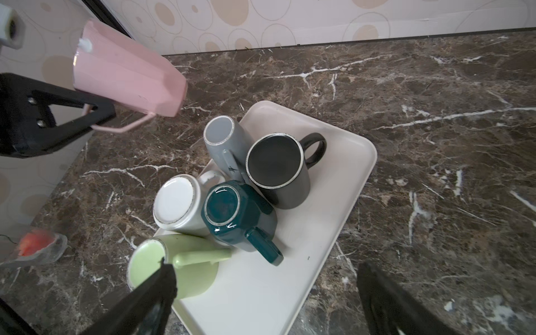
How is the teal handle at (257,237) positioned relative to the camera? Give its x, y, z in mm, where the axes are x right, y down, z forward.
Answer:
-13, 83, 231
